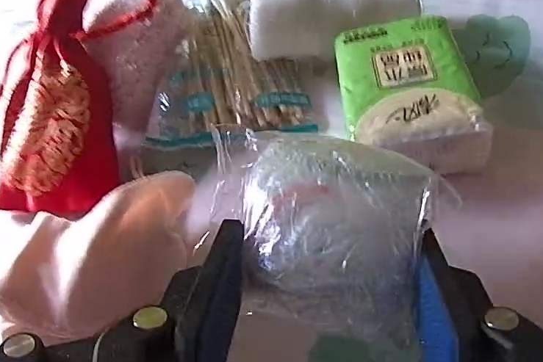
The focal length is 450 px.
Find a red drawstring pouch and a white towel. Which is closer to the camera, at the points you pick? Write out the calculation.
Red drawstring pouch: at (57, 158), depth ≈ 17.0 cm
White towel: at (298, 19), depth ≈ 19.3 cm
Depths: 17.0 < 19.3
Answer: red drawstring pouch
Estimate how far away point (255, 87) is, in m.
0.199
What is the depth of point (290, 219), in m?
0.108
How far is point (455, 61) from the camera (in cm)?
16.5
